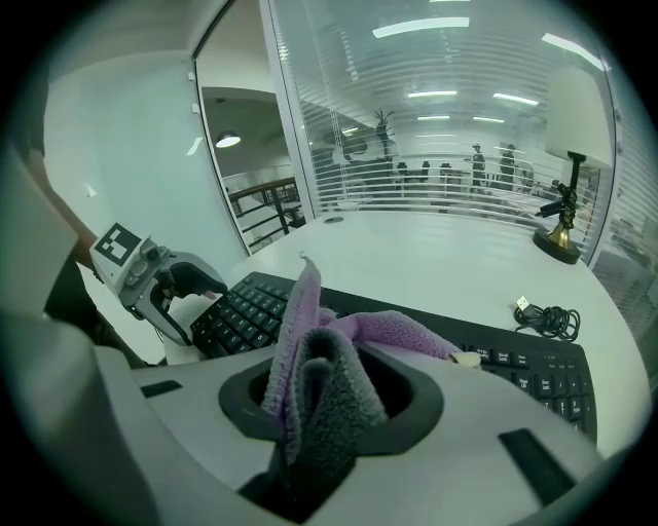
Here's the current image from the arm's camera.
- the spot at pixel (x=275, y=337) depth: 136 millimetres.
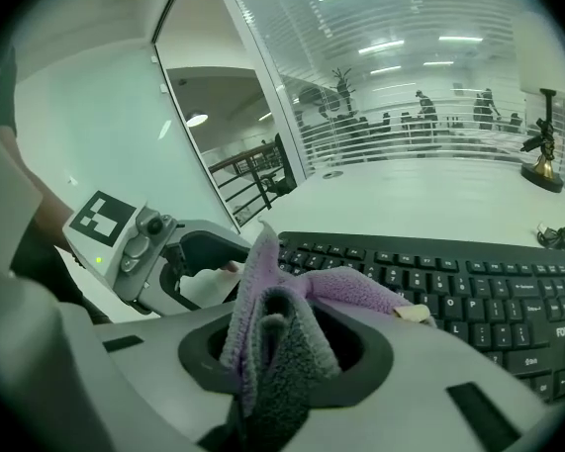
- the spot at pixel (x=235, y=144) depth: 2998 millimetres.
